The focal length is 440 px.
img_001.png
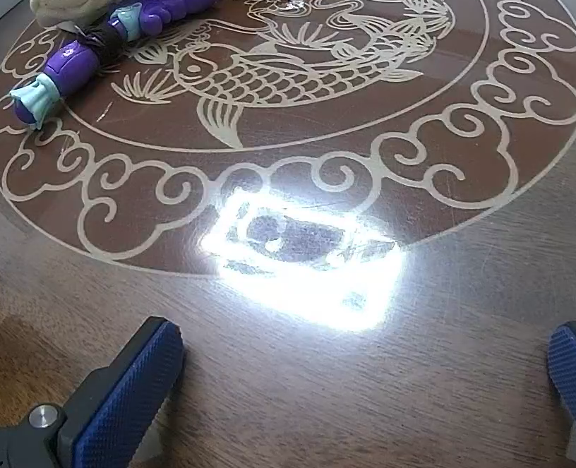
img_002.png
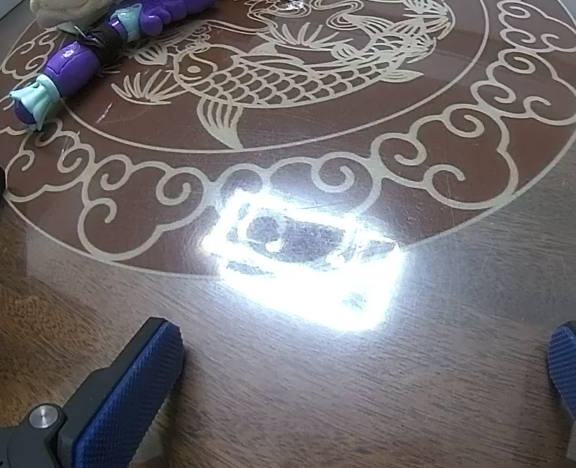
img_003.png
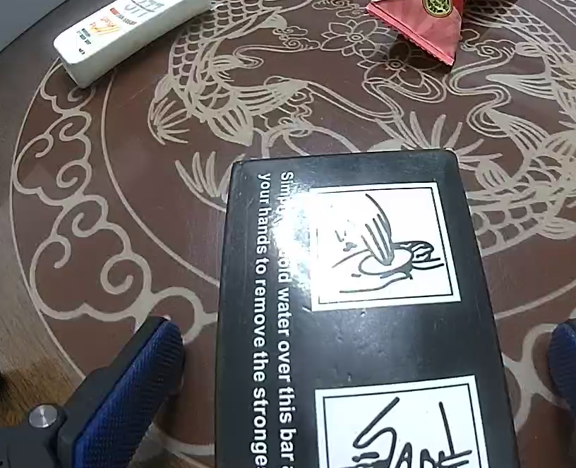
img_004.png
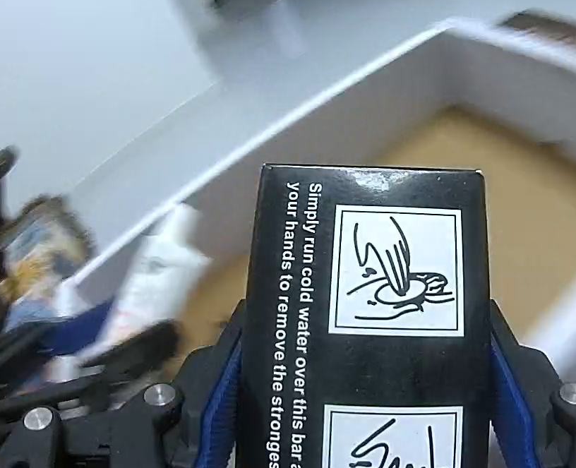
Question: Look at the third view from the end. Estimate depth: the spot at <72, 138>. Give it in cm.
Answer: Approx. 19.0 centimetres

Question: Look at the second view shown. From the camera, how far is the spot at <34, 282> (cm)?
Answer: Approx. 15.1 centimetres

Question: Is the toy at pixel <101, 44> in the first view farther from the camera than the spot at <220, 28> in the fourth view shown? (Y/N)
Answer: N

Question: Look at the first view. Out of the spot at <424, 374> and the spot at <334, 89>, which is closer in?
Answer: The spot at <424, 374>

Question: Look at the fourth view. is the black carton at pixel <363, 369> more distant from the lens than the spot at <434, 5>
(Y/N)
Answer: N

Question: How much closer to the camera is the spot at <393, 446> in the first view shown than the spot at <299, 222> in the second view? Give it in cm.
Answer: 4.1 centimetres

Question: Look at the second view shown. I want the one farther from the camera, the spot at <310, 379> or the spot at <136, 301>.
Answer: The spot at <136, 301>

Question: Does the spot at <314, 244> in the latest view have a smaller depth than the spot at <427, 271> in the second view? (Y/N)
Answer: Y

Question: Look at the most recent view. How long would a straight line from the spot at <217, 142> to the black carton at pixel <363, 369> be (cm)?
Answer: Approx. 192.2 centimetres

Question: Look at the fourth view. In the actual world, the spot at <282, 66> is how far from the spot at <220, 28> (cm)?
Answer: Approx. 121.0 centimetres

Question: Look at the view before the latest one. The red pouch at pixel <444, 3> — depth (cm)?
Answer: Approx. 16.6 centimetres

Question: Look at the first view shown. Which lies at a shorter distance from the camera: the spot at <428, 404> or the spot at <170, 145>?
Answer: The spot at <428, 404>

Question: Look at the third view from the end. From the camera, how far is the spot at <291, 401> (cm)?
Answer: Approx. 11.8 centimetres

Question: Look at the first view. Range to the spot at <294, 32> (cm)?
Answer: Approx. 20.8 centimetres

